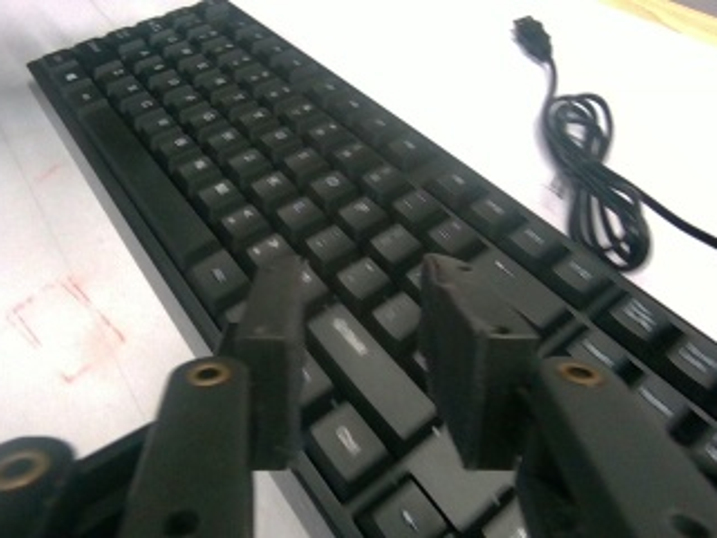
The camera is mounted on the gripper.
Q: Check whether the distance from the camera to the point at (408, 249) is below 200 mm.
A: Yes
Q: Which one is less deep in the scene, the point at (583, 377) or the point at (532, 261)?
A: point at (583, 377)
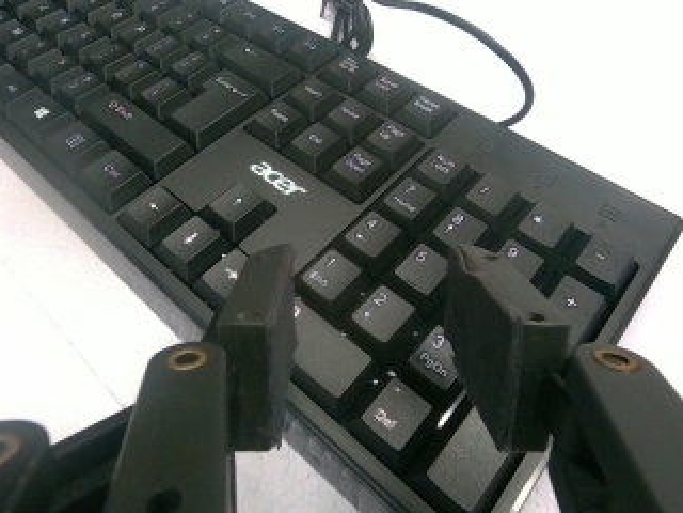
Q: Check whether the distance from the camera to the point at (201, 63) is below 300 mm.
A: Yes
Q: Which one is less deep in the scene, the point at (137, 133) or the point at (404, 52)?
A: point at (137, 133)
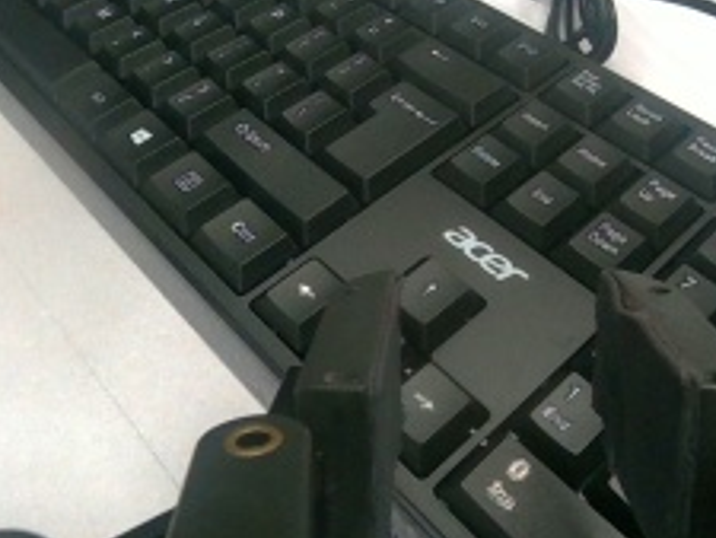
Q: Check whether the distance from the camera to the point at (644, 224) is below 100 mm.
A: No
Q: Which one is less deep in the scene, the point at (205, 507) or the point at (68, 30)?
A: point at (205, 507)
